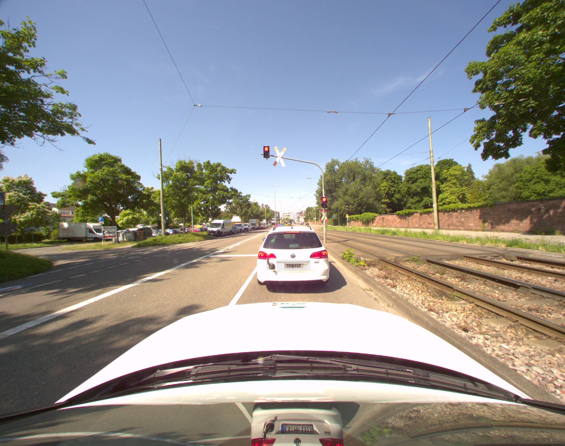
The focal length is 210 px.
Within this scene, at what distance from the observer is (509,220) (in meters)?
14.0

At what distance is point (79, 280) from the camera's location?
6451 millimetres

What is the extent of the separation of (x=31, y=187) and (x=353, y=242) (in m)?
43.9

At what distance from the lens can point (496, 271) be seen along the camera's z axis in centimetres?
581

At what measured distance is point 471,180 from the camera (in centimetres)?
7240

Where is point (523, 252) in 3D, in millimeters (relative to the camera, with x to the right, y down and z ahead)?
(8619, 1087, 7672)

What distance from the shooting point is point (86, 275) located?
24.0 feet

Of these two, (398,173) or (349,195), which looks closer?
(349,195)

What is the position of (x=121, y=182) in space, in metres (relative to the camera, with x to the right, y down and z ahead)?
(-16.69, -3.93, 21.33)

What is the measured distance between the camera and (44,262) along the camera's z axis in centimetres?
951

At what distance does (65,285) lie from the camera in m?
5.84

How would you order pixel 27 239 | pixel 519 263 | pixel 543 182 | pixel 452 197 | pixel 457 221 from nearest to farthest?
pixel 519 263 < pixel 457 221 < pixel 27 239 < pixel 543 182 < pixel 452 197

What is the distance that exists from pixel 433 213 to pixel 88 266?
26671 millimetres

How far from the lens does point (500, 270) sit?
232 inches

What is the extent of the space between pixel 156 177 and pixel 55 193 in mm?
8397

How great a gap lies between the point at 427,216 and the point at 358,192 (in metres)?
29.1

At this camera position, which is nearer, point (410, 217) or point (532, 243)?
point (532, 243)

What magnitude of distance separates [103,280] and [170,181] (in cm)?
2013

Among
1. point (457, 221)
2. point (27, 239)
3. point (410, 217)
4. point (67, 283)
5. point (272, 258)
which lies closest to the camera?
point (272, 258)

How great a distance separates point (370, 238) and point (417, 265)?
9899 millimetres

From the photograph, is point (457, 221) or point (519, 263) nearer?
point (519, 263)

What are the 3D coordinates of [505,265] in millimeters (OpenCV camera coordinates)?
(6475, 1282, 6256)

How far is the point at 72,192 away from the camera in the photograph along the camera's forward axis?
21.1 meters
